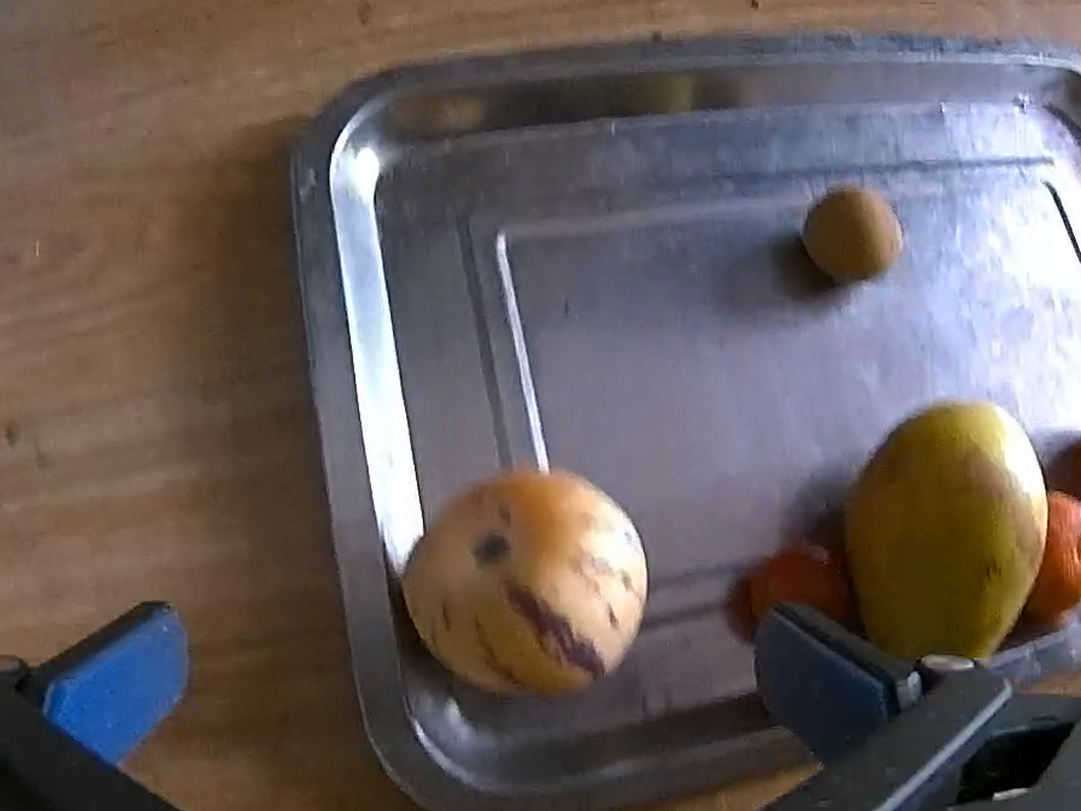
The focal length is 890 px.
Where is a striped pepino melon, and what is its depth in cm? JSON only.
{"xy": [524, 581], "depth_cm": 17.2}
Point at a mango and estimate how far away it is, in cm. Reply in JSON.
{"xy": [946, 530], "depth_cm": 17.8}
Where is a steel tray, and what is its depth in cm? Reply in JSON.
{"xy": [368, 235], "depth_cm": 23.9}
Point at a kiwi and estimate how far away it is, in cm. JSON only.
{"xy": [852, 235], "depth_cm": 22.7}
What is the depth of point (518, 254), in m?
0.24
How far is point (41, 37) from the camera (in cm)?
26.3
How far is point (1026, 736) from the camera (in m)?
0.07
